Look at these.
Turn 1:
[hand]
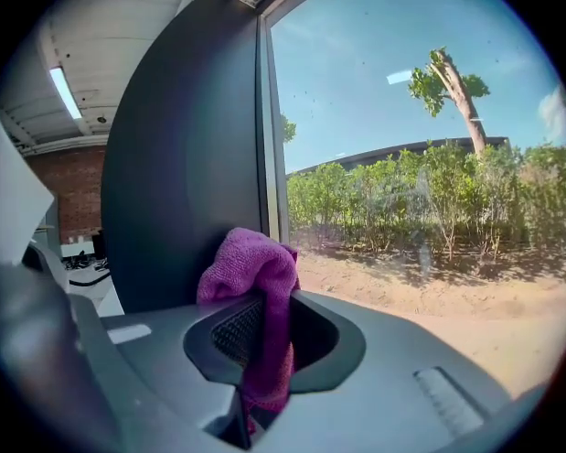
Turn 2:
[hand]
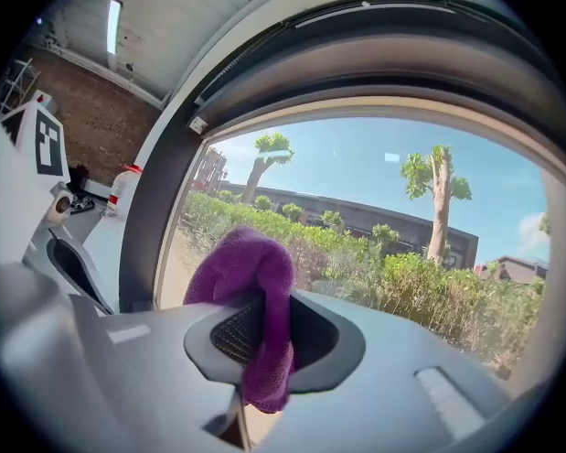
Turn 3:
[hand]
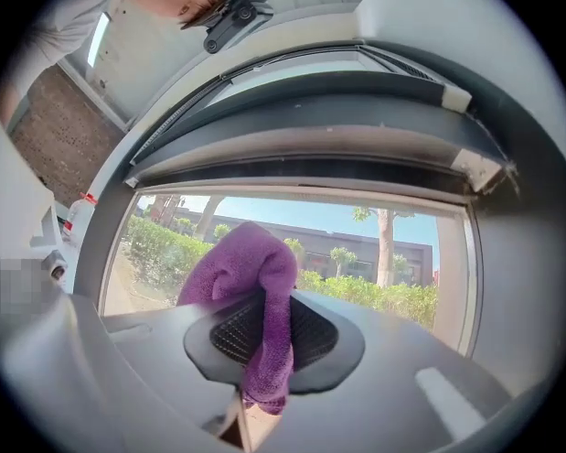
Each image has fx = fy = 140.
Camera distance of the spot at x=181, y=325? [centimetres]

4.6 cm

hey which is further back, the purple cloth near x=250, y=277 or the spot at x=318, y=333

The purple cloth near x=250, y=277

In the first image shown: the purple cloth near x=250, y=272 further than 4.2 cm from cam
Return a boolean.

True

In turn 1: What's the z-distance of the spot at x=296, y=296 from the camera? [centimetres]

8.8 cm

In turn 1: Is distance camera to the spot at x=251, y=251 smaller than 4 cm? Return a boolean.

False

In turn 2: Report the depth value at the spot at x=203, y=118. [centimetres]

29.5 cm

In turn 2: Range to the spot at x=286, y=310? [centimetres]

9.3 cm

